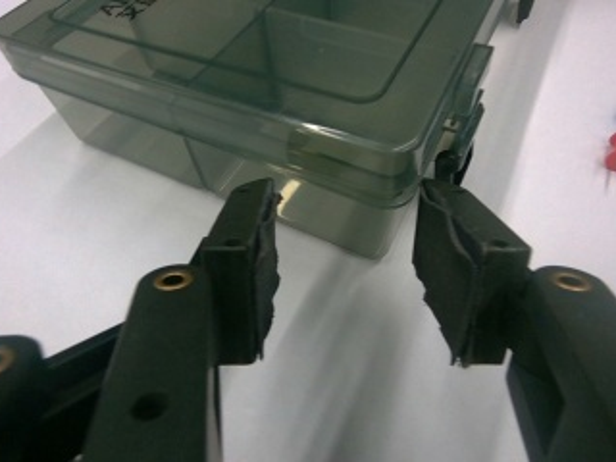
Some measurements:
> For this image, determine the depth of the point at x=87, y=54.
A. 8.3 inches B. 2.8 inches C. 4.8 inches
C
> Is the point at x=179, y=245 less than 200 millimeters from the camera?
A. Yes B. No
A
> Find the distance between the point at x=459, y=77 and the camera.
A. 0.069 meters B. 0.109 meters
B
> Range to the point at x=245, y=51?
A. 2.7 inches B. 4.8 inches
B
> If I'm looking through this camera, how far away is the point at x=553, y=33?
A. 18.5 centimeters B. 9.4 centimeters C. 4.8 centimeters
A
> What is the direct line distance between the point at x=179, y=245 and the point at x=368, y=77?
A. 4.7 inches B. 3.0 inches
B
